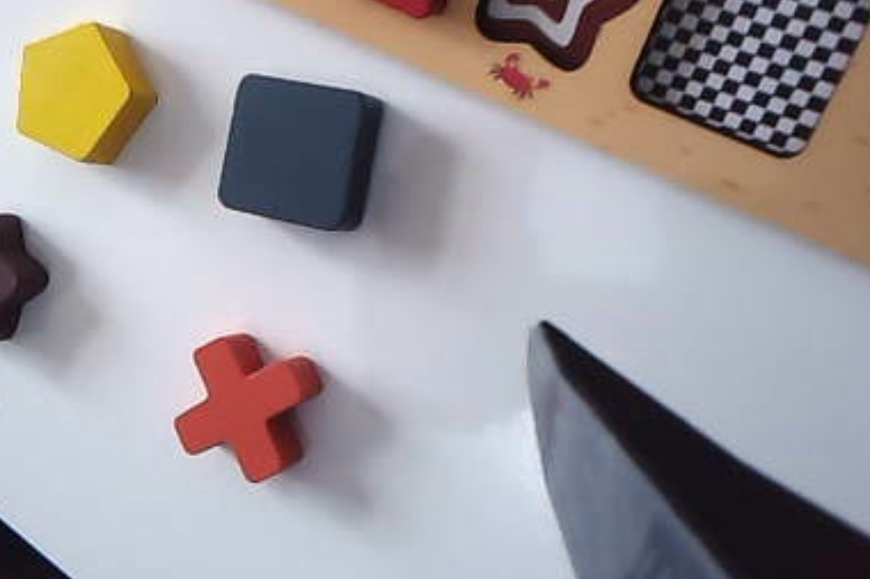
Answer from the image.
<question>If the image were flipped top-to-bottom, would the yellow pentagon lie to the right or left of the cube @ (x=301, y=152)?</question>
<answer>left</answer>
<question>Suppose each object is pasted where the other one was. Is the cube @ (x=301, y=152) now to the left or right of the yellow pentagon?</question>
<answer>left</answer>
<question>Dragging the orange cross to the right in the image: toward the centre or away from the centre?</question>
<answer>toward the centre</answer>
